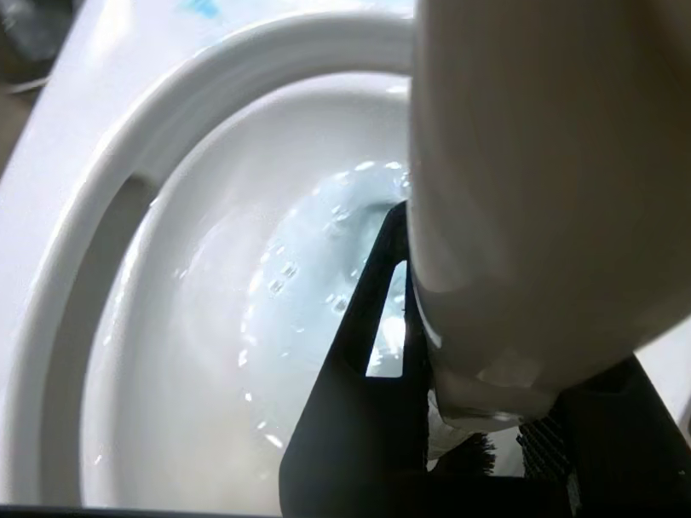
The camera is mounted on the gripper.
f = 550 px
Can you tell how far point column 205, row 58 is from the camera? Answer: 30.4 centimeters.
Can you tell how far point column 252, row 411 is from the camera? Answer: 39.4 centimeters.
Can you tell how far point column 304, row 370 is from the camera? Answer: 41.6 centimeters.
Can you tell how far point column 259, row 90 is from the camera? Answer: 34.7 centimeters.
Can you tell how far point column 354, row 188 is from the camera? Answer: 43.9 centimeters.
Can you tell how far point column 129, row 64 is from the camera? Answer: 30.5 centimeters.
